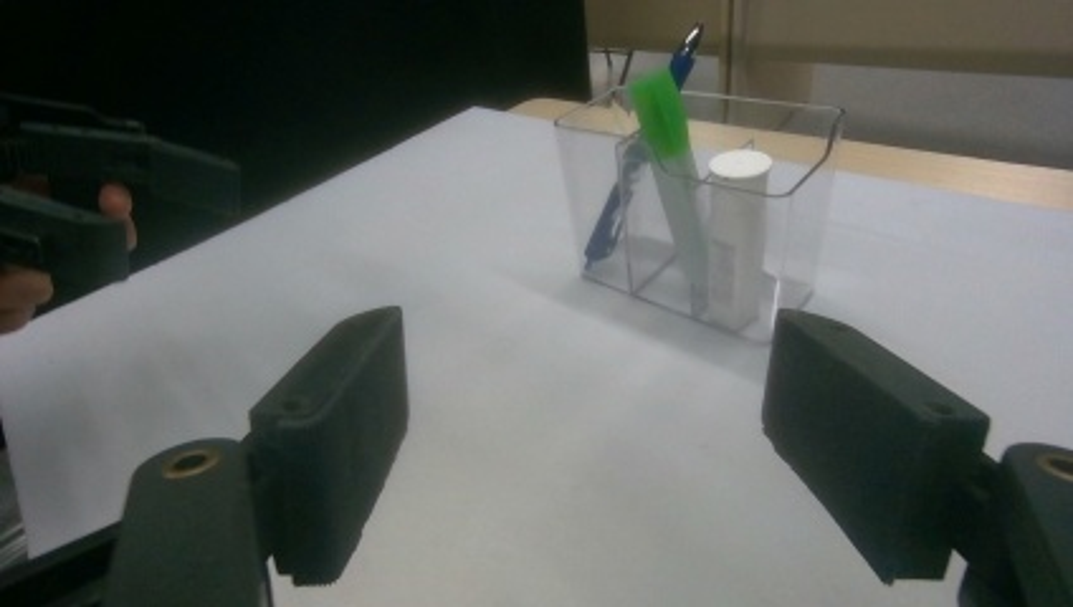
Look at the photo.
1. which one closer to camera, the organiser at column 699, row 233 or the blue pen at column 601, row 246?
The organiser is nearer.
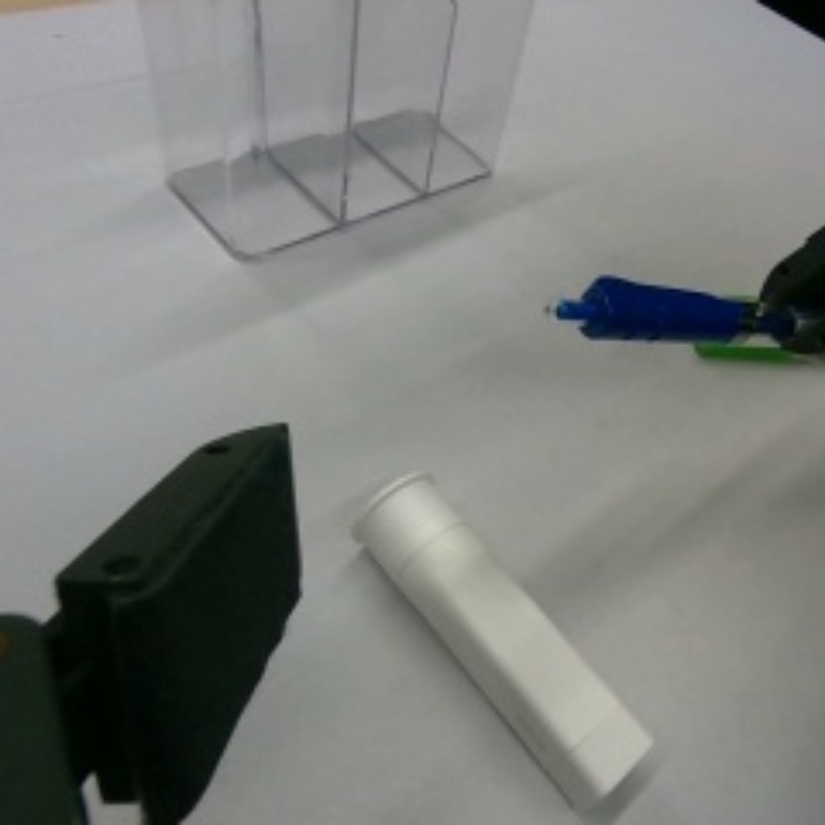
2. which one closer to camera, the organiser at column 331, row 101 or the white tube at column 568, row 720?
The white tube is nearer.
